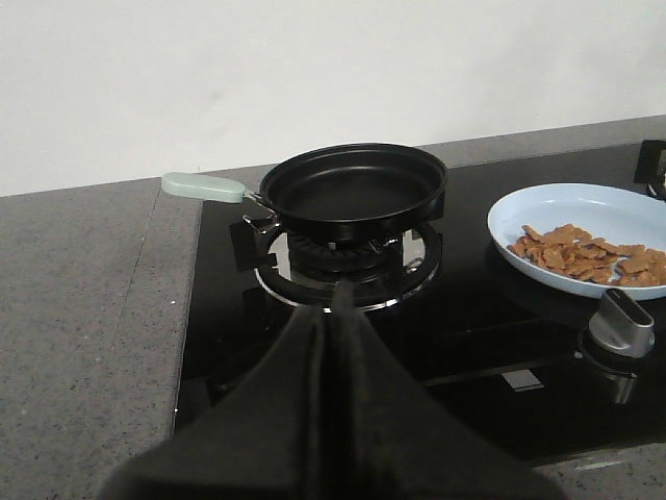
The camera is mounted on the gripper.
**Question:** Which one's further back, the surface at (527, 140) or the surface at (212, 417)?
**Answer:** surface at (527, 140)

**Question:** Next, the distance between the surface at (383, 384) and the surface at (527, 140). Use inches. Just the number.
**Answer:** 28.9

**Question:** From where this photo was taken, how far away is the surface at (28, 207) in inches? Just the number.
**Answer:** 25.7

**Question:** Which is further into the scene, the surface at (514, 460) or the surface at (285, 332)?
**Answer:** surface at (285, 332)

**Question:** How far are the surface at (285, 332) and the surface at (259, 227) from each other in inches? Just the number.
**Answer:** 13.9

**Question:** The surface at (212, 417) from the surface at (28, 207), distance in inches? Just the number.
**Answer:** 27.2

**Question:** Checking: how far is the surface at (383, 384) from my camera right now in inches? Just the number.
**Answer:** 3.2

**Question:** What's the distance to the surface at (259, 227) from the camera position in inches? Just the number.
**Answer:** 17.8

